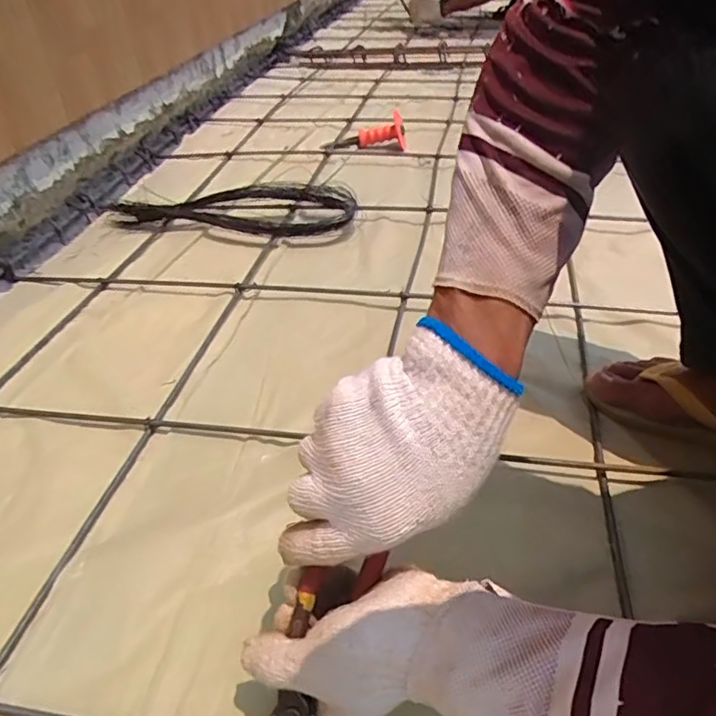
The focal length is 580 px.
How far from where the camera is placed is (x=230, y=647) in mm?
427

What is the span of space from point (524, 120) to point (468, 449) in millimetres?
170

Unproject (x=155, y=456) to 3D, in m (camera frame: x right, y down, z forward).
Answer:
(-0.206, 0.102, 0.600)

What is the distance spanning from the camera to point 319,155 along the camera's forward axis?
4.168 ft

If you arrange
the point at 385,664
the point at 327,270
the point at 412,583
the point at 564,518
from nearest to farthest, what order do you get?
the point at 385,664
the point at 412,583
the point at 564,518
the point at 327,270

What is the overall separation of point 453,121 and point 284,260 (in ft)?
2.354

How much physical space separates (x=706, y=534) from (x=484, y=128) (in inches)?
16.19

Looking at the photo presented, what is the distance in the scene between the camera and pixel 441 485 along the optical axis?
0.290 m

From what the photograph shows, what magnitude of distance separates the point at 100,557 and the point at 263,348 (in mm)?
324

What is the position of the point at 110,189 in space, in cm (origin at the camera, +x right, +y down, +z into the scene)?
(-47.8, -32.4, 118.8)

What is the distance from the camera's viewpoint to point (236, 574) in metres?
0.475

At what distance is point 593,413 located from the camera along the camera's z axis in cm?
60.2

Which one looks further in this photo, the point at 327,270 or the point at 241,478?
the point at 327,270

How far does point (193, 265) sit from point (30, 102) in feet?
1.213

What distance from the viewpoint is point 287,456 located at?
576 mm

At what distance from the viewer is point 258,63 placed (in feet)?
6.466

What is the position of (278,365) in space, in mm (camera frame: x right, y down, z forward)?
(-95, 10, 708)

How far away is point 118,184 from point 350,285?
63.9cm

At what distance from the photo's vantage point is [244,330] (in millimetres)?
770

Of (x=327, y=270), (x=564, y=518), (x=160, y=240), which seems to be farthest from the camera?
(x=160, y=240)

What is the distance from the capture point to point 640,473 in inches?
20.64

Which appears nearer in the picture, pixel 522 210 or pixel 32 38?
pixel 522 210

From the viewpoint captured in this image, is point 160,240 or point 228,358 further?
point 160,240
